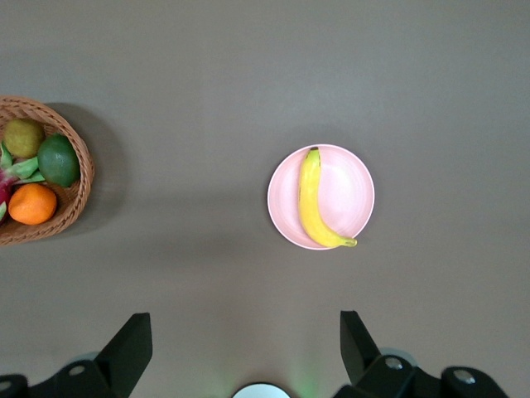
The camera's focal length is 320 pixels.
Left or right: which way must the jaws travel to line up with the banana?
Right.
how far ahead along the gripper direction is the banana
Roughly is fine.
Approx. 423 mm.
